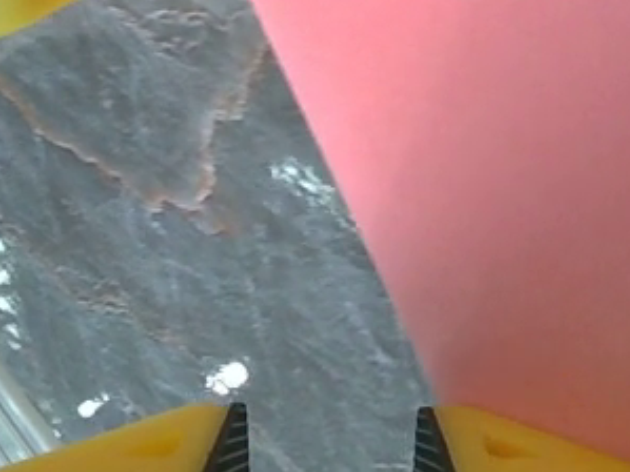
Query: I want to know how far the point at [601, 197] is from the paper near [599, 53]. I need it in centimeters.
Result: 1.4 centimeters
Query: Find the distance between the paper near [599, 53] and the camera. I need it in centimeters.
Result: 7.1 centimeters
Query: The point at [186, 333] and the point at [601, 197]: which one is nearer to the camera?
Result: the point at [601, 197]
Query: How far is the point at [144, 369] from the point at [186, 333]? I need it in centimeters.
Result: 2.7 centimeters
Query: Give me the range from the camera to the point at [148, 437]. I need it in centimeters.
Result: 8.3 centimeters
Query: The point at [458, 218] is how far from the camera? I need it in centimeters.
Result: 9.2 centimeters
